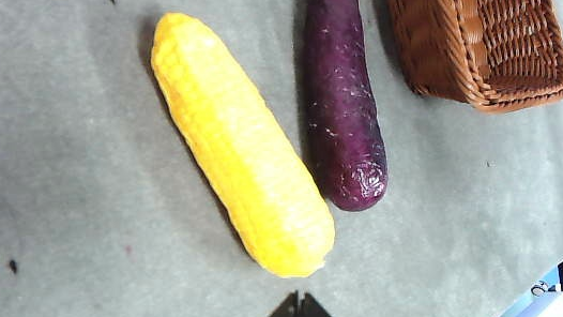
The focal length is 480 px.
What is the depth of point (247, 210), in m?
0.218
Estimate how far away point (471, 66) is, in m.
0.308
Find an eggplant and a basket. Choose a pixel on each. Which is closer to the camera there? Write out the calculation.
Eggplant: pixel (345, 136), depth ≈ 26.5 cm
Basket: pixel (477, 29), depth ≈ 43.5 cm
Depths: 26.5 < 43.5
Closer to the camera: eggplant
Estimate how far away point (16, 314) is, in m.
0.173
